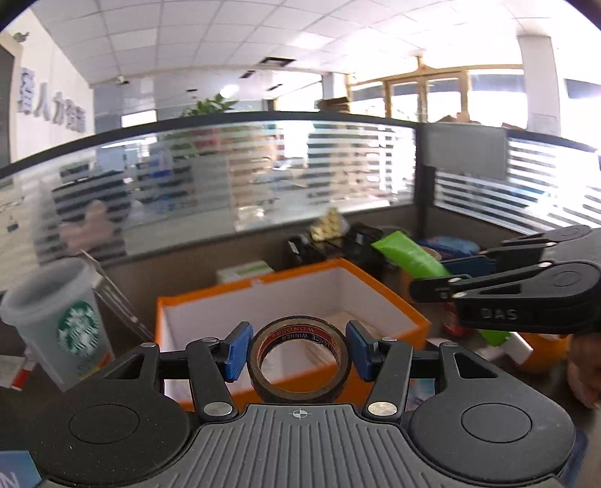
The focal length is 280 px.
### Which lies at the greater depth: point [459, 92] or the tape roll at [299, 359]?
point [459, 92]

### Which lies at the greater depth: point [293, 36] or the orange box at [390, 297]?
point [293, 36]

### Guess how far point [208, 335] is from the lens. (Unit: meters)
roughly 0.399m

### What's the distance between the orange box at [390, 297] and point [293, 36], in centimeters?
roughly 415.4cm

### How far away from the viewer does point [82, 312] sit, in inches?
roughly 10.3in

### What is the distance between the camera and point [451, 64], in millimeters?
roughly 3057mm

